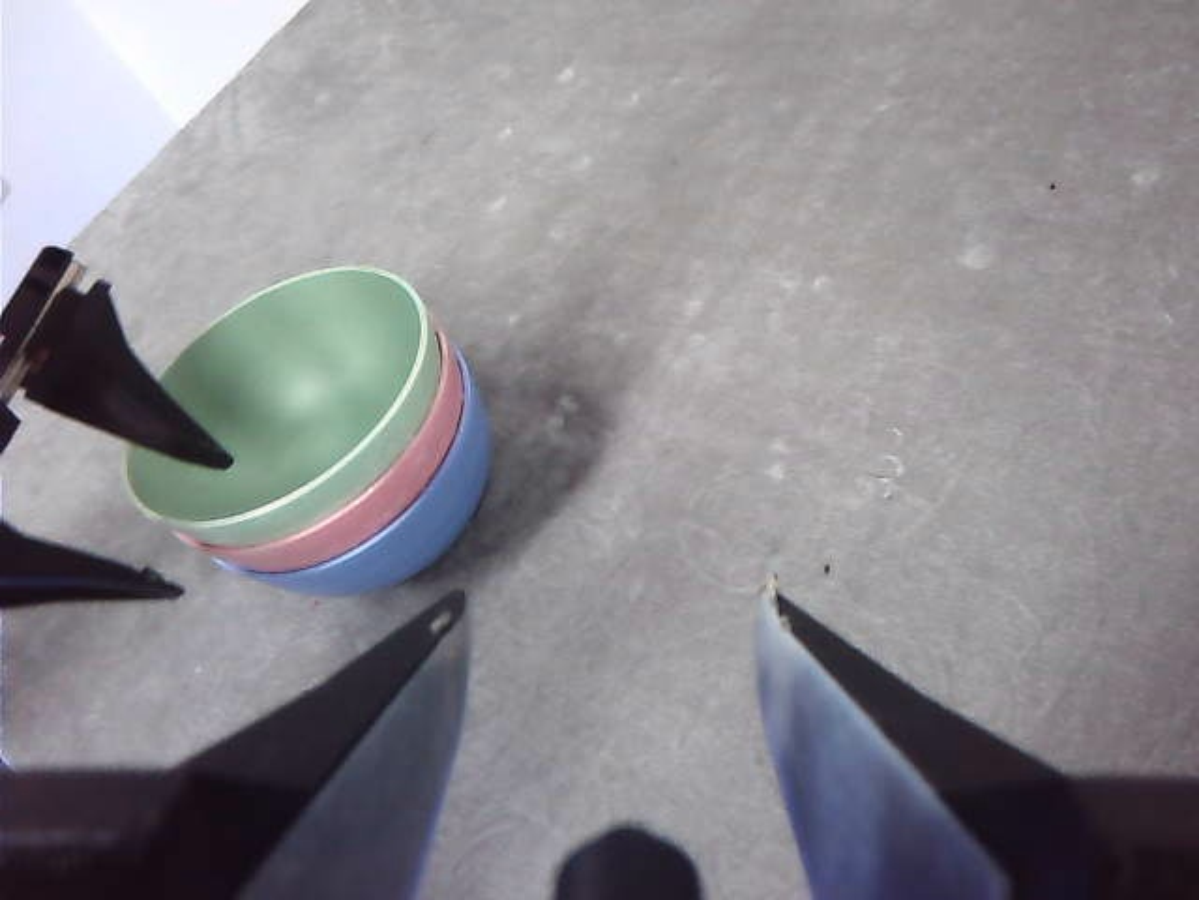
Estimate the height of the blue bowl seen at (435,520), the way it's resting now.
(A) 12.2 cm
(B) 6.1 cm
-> B
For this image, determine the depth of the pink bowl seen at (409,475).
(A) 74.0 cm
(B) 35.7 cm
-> B
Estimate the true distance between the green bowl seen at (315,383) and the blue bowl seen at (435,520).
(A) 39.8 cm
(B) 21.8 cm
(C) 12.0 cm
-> C
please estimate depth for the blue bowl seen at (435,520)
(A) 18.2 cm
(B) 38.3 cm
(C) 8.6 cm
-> B
